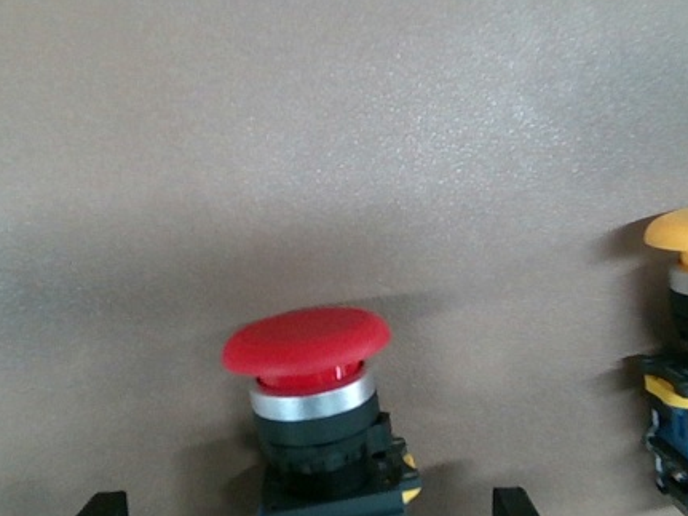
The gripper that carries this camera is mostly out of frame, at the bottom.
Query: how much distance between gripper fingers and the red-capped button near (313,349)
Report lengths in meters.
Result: 0.05
